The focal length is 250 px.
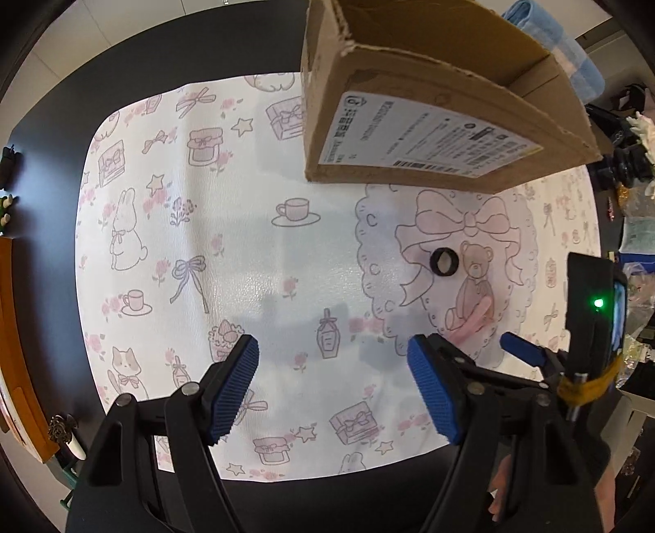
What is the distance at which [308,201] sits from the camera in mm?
181

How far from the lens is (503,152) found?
112mm

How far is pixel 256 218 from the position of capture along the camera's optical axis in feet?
0.576

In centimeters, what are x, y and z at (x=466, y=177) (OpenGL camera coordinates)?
(10.6, 7.4, -16.7)

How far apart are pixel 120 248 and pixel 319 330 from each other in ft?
0.603

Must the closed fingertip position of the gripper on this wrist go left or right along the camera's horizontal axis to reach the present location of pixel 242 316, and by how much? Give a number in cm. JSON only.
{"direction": "left", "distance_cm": 6.6}

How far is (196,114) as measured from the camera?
0.163m

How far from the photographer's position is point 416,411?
0.199 meters

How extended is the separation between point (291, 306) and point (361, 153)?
11.5 centimetres

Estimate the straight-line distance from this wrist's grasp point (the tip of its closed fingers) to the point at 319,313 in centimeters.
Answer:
5.4

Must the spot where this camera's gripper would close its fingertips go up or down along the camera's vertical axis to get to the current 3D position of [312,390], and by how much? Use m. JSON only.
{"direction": "down", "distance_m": 0.060}

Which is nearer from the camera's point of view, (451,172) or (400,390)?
(451,172)

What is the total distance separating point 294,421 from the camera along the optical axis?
0.181 m

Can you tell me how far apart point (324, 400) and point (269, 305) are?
0.090 meters

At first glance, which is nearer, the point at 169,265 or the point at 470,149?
the point at 470,149

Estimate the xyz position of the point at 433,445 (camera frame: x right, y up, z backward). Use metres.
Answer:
(0.109, -0.186, -0.204)

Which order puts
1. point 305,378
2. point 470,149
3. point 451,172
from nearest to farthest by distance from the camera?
point 470,149
point 451,172
point 305,378

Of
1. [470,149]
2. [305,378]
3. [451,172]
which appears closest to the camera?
[470,149]

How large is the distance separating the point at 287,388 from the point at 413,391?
11.1 centimetres

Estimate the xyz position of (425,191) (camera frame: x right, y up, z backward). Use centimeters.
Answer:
(8.0, 6.8, -19.6)

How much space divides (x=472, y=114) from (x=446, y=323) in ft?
0.561

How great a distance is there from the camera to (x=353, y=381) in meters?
0.189

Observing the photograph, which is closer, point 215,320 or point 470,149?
point 470,149

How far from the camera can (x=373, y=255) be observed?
19.0 cm

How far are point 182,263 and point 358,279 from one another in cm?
13.5

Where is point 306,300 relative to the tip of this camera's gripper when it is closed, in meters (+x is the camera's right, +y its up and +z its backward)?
(-0.019, 0.013, -0.052)

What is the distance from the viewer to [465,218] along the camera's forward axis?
8.01 inches
